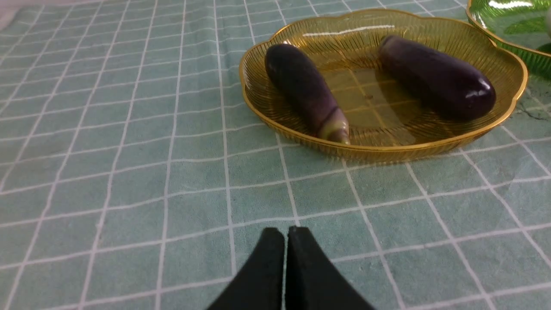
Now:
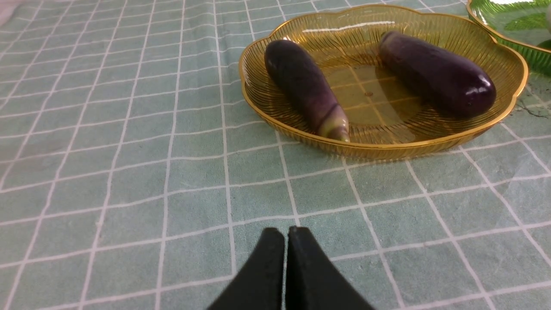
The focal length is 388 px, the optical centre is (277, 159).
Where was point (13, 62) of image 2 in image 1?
[14, 65]
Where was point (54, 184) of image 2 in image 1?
[55, 185]
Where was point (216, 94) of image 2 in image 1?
[217, 97]
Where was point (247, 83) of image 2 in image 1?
[247, 86]
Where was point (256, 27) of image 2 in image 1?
[257, 31]
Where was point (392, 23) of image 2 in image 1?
[392, 27]
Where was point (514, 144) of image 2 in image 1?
[514, 146]
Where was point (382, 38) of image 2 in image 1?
[382, 41]
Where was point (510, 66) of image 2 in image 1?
[509, 69]
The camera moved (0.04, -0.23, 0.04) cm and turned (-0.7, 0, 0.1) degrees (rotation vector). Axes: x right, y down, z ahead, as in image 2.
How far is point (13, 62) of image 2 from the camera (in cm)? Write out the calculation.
In image 1: (14, 65)
Lens distortion: small
Without the rotation = (14, 65) rotated by (0.7, 0, -0.1) degrees = (13, 60)
Parallax in y = 60 - 62 = -2 px, too small to triangulate
Depth by eye ≈ 49.7 cm
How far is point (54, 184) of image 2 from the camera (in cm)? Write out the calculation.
In image 1: (55, 185)
Lens distortion: small
Without the rotation = (55, 185) rotated by (0.7, 0, -0.1) degrees = (55, 181)
Parallax in y = 181 - 184 = -3 px, too small to triangulate
Depth by eye ≈ 32.3 cm
